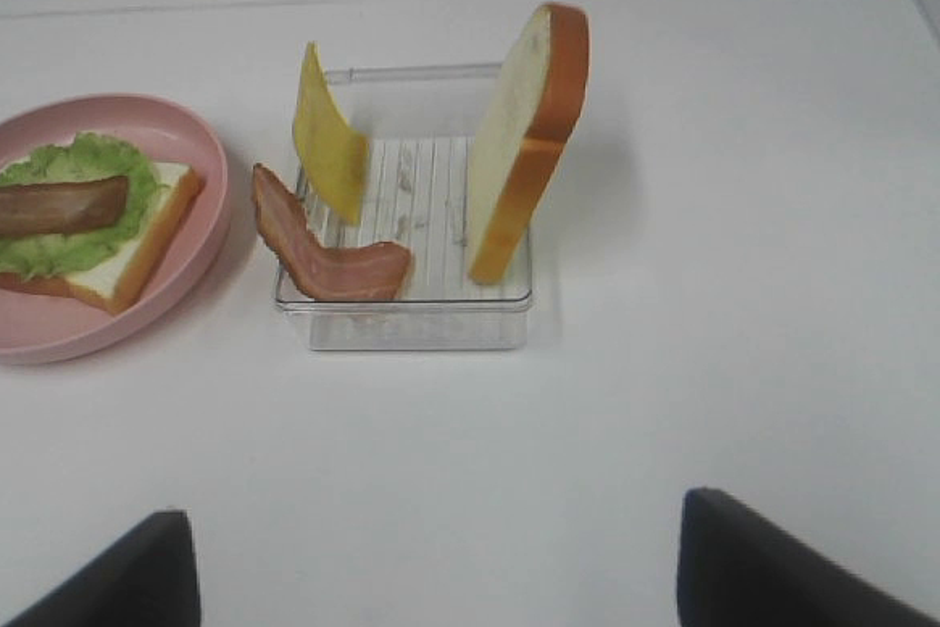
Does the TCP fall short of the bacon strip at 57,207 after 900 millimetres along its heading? no
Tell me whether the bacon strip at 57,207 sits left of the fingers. yes
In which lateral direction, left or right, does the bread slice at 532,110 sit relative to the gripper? right
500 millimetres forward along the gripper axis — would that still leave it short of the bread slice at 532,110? no
